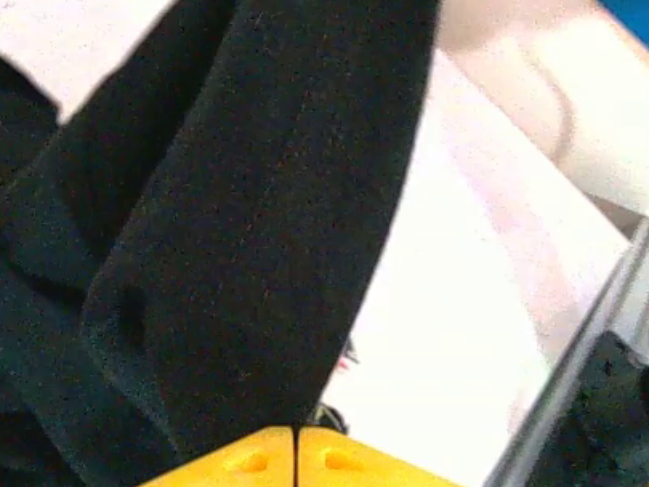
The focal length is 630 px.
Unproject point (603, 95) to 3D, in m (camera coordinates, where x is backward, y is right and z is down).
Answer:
(-0.684, 0.297, -0.158)

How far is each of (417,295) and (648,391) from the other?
0.17 metres

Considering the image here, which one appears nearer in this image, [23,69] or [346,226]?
[346,226]

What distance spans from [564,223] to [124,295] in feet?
1.94

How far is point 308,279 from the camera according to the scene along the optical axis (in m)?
0.13

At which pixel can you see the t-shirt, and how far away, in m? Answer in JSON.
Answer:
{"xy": [239, 213], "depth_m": 0.122}

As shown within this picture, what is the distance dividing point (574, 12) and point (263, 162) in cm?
64.0

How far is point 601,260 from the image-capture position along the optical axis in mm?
635

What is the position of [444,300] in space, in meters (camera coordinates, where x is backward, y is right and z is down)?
(-0.500, 0.093, 0.044)

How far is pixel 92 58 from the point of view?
45.5cm

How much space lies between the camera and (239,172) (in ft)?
0.40

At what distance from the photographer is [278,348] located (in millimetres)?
123

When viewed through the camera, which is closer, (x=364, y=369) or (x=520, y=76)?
(x=364, y=369)

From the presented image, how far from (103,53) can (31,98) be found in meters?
0.09

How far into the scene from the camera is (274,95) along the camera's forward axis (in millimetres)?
124

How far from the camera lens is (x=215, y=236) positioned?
0.12m

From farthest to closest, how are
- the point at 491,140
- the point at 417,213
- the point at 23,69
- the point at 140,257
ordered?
the point at 491,140 > the point at 417,213 > the point at 23,69 > the point at 140,257

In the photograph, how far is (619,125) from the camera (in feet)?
2.27
